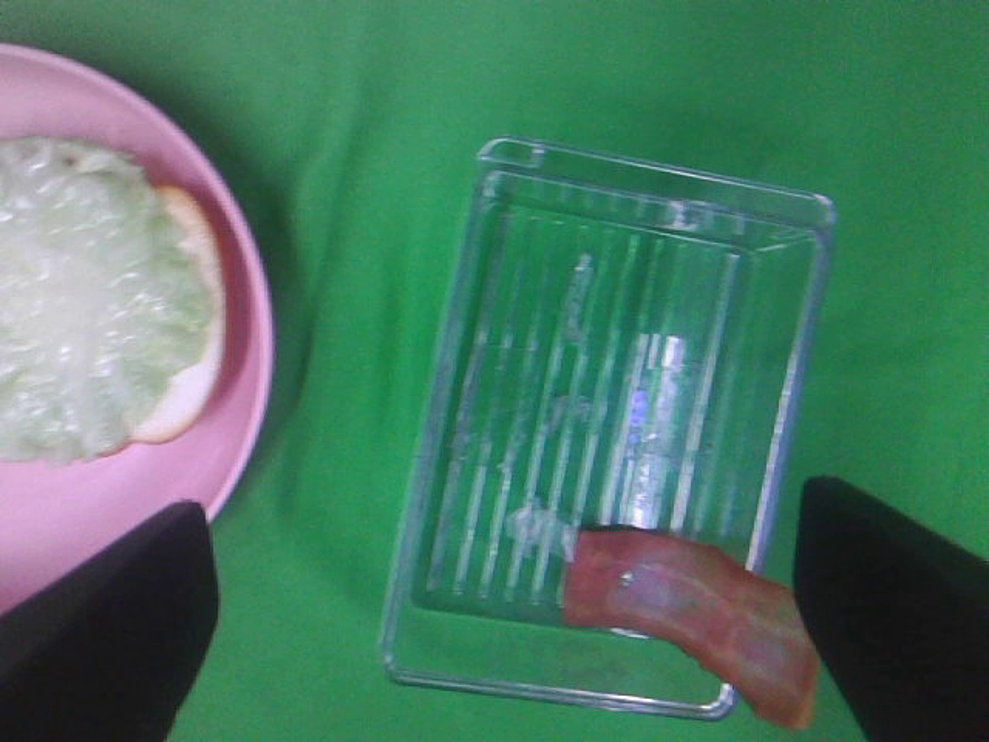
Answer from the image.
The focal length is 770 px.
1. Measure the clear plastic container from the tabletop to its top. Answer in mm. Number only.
45
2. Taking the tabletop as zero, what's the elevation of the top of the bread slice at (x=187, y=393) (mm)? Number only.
25
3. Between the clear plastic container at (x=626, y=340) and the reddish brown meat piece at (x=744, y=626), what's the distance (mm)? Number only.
117
